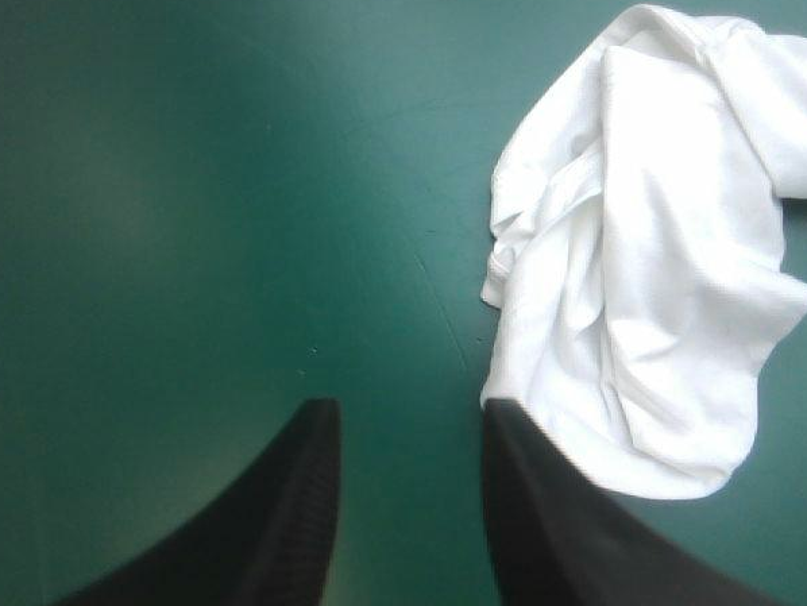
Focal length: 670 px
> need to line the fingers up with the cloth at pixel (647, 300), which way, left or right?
Right
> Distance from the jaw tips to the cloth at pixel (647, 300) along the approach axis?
18.2 cm
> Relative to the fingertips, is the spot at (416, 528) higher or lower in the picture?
Lower
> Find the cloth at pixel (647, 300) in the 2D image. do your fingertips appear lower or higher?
Lower
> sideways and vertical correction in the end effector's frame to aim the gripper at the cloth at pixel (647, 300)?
Right 11.0 cm; down 5.0 cm
